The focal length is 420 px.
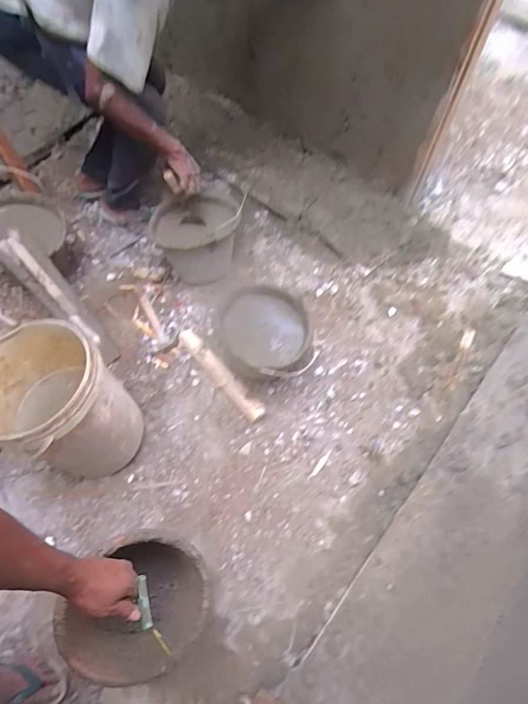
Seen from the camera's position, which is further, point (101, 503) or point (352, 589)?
point (101, 503)

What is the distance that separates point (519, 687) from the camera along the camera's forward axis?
682mm

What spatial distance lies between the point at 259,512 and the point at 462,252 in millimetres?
1198

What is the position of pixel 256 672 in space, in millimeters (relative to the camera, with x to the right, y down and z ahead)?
(-17, 769, 924)

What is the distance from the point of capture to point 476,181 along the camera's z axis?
181.8 centimetres

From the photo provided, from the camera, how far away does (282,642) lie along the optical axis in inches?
37.85

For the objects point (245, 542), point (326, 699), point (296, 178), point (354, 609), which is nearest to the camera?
point (326, 699)

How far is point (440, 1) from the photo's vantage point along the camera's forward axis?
124.1cm

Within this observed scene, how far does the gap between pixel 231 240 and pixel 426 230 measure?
0.737 meters

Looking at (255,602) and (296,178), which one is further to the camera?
(296,178)

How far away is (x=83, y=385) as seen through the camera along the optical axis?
0.916 metres

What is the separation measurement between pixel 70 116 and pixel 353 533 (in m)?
1.897

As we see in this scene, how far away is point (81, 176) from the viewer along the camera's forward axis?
1.670 metres

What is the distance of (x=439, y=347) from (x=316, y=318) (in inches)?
16.22

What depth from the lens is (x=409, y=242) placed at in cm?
163.1

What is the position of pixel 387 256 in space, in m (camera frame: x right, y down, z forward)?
(0.452, -0.336, 1.606)

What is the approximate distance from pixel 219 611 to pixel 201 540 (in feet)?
0.604

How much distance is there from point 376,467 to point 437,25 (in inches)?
48.99

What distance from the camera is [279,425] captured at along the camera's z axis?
1262 millimetres

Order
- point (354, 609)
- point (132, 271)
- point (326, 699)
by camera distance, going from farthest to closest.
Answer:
1. point (132, 271)
2. point (354, 609)
3. point (326, 699)

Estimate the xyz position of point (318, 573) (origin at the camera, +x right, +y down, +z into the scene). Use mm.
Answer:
(141, 586, 1049)

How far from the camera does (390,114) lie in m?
1.554
